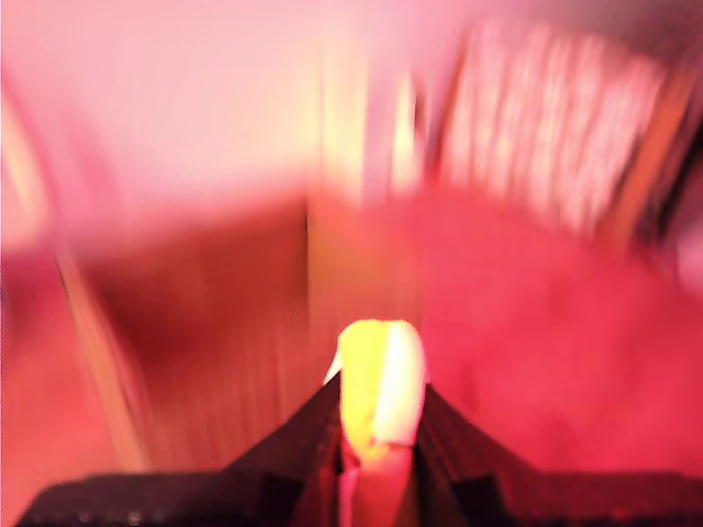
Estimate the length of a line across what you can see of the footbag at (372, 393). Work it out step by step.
Real size ≈ 1.5 cm
Opposite edges: (341, 393), (423, 393)
Size in pixels = 423 - 341 = 82 px
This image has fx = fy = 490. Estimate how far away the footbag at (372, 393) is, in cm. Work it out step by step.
Distance = focal length · real size / size in pixels = 490 · 1.5 / 82 = 9.0 cm
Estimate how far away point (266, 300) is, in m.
0.33
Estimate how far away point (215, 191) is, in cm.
65.6
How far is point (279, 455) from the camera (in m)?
0.08
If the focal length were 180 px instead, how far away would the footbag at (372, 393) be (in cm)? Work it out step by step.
Distance = focal length · real size / size in pixels = 180 · 1.5 / 82 = 3.3 cm
